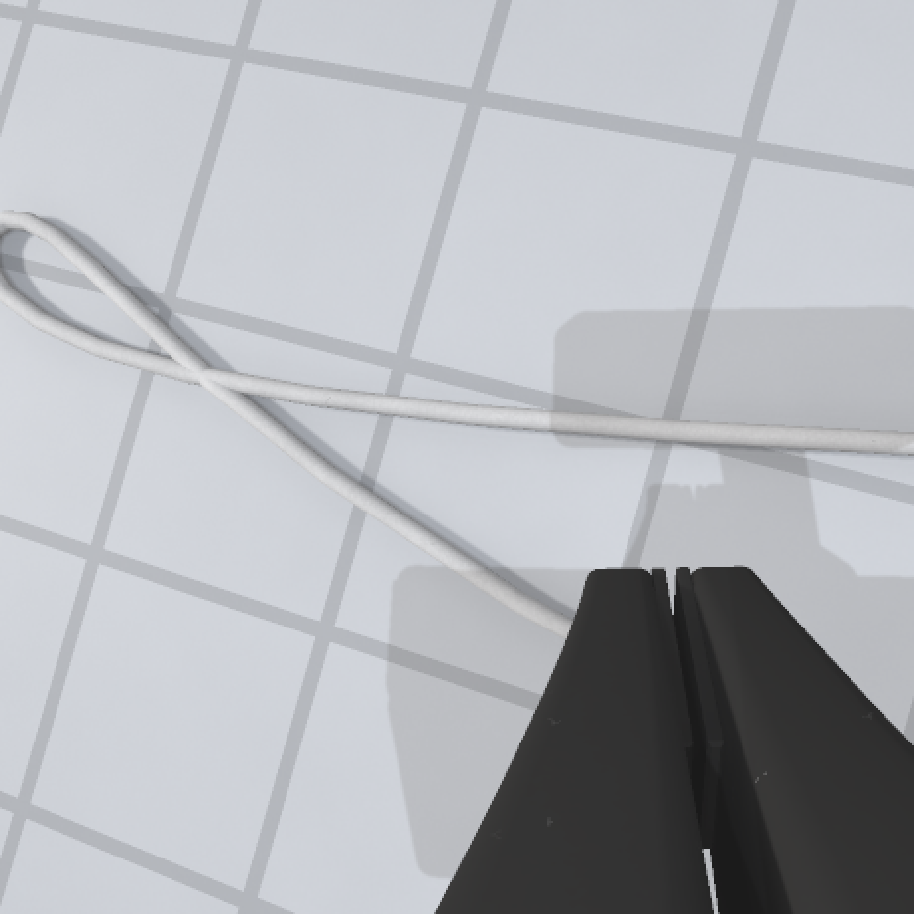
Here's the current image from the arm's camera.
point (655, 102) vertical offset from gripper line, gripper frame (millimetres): up: 30
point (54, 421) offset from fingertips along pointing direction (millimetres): 122
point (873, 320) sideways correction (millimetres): right: 48
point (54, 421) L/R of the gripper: left
